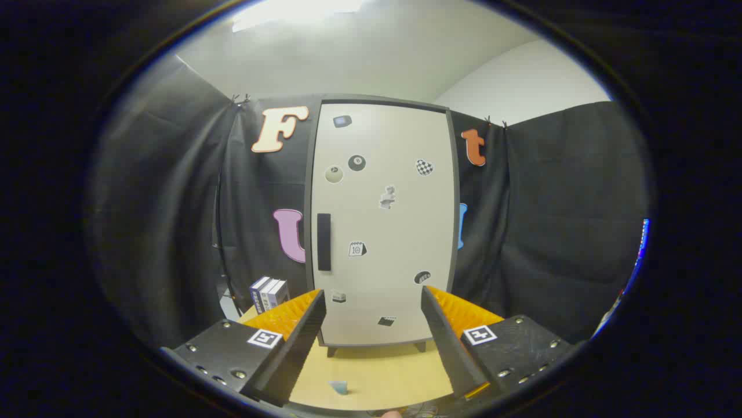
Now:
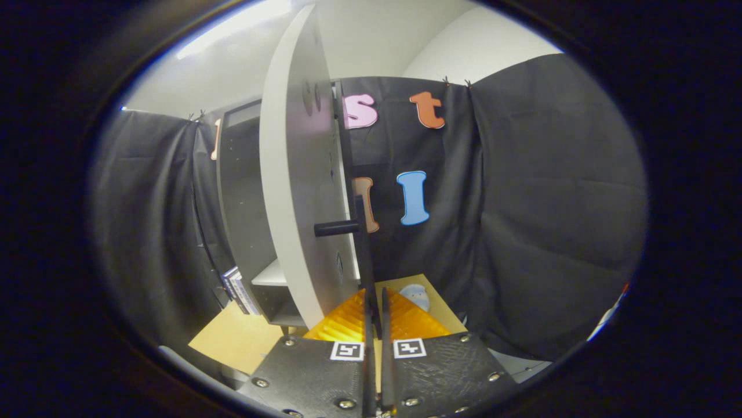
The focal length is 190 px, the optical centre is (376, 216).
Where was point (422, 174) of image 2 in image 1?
[464, 206]
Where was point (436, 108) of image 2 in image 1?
[480, 146]
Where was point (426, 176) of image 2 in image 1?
[467, 208]
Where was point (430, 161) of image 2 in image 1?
[470, 196]
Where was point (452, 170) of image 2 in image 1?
[486, 205]
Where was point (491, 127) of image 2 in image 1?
[521, 169]
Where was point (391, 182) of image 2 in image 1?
hidden
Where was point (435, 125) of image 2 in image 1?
[478, 163]
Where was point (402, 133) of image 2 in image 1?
hidden
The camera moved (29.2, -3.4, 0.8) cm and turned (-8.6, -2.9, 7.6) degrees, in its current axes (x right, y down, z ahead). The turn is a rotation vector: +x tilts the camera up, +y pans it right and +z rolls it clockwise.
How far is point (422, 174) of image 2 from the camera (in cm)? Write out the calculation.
Match in image 1: (464, 206)
Lens distortion: too large to triangulate
Estimated depth: about 97.4 cm
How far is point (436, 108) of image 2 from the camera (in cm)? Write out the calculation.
Match in image 1: (480, 146)
Lens distortion: too large to triangulate
Estimated depth: about 90.2 cm
